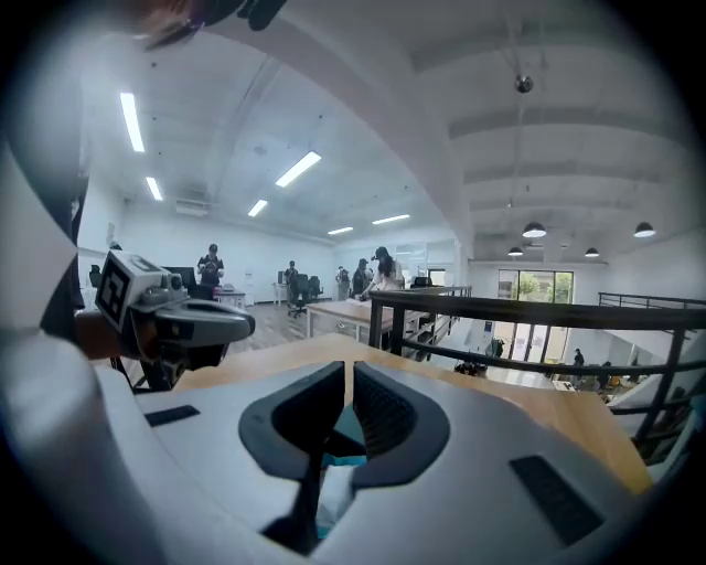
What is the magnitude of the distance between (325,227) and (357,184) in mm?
2982

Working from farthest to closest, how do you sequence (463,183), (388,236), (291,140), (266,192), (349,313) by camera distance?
(388,236), (266,192), (463,183), (291,140), (349,313)

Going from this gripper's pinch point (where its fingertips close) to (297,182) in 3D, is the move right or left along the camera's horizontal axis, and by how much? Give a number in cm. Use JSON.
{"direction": "left", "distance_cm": 149.1}

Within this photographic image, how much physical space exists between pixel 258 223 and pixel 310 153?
4.433 m

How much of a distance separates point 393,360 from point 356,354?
0.514 feet

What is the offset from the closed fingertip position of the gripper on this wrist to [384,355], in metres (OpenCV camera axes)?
(0.148, 0.274, 0.578)

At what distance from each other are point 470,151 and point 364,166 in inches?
93.64

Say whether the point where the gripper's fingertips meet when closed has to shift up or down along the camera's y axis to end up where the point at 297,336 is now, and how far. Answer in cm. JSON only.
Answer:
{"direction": "down", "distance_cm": 112.5}

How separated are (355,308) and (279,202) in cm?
492.4

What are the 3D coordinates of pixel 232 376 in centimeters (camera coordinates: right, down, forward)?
(-37.1, 29.7, 41.0)

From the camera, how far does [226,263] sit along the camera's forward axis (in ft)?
16.197

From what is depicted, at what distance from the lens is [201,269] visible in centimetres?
273.5

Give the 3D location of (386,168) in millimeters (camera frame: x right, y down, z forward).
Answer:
(838, -2731, 3566)

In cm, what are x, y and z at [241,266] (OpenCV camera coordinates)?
(-395.7, -51.1, 531.5)

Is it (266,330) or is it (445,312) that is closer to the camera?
(445,312)

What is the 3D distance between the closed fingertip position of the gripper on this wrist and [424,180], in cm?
214.9

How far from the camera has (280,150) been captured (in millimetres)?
2798

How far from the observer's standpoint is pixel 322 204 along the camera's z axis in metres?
5.478

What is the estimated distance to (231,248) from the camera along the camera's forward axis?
5012mm

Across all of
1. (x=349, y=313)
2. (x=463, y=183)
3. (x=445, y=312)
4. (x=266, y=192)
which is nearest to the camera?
(x=445, y=312)

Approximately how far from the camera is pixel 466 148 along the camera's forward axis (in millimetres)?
2448

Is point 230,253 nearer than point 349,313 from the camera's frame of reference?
No

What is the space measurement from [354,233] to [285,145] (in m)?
4.715

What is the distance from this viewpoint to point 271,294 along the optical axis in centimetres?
622.6

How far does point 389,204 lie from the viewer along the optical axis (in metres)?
5.391

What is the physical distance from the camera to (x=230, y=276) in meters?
5.047

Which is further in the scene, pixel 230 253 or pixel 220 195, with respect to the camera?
pixel 230 253
